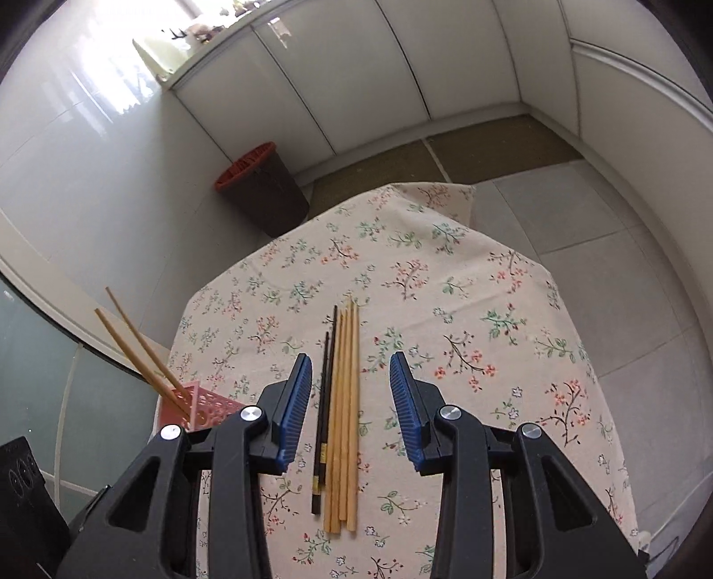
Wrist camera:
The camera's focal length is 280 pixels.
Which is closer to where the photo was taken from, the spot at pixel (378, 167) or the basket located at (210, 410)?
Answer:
The basket located at (210, 410).
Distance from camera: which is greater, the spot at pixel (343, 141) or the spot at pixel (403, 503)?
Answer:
The spot at pixel (343, 141).
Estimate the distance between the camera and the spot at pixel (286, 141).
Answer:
93.3cm.
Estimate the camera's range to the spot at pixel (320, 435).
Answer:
24.0cm.
